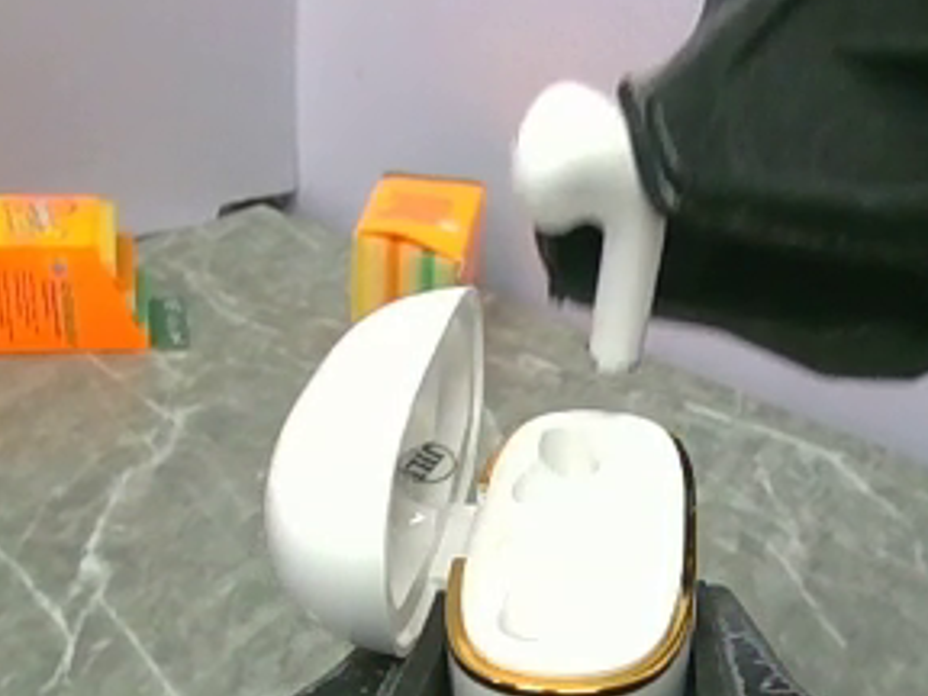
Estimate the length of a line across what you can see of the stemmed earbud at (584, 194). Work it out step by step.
Physical size ≈ 2.9 cm
Opposite edges: (545, 91), (643, 346)
Size in pixels = √((643 - 545)² + (346 - 91)²) = 273 px
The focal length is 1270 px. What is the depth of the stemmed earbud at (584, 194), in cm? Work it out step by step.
Distance from the camera = focal length × physical size / size in pixels = 1270 × 2.9 / 273 = 13.5 cm
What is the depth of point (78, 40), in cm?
79.5
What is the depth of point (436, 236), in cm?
73.9
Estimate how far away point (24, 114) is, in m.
0.79
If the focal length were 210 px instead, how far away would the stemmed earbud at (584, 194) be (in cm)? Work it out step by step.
Distance from the camera = focal length × physical size / size in pixels = 210 × 2.9 / 273 = 2.2 cm
